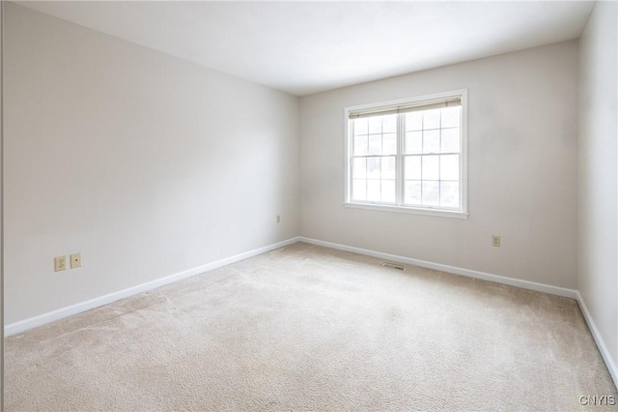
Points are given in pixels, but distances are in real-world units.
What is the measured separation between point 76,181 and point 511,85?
426 cm

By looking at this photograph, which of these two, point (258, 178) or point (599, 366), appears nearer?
point (599, 366)

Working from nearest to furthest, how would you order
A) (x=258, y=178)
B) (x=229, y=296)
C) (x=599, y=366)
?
(x=599, y=366)
(x=229, y=296)
(x=258, y=178)

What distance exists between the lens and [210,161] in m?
3.89

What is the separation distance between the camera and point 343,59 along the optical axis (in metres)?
3.52

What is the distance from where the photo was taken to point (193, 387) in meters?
1.87

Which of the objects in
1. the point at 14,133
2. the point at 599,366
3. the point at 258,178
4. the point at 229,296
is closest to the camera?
the point at 599,366

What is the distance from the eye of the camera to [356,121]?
15.3 feet

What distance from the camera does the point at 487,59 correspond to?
3.47 meters

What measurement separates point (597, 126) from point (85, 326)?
423 cm

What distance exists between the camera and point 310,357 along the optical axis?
2.16m

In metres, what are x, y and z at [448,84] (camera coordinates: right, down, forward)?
(1.63, -1.41, 3.74)

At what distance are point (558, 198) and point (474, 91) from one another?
141 cm

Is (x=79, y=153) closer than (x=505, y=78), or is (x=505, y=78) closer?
(x=79, y=153)

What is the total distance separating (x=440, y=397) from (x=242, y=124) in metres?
3.67

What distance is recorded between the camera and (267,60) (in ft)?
11.6

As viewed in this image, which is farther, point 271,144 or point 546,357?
point 271,144

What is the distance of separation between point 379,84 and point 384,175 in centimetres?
122

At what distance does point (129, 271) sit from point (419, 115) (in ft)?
12.3

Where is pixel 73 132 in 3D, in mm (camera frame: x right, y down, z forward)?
(-2002, -621, 2732)

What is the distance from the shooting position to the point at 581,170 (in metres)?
2.88

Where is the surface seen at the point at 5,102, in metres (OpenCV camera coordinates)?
(-2.26, -0.77, 2.39)

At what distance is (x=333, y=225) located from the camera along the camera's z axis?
4.96 m
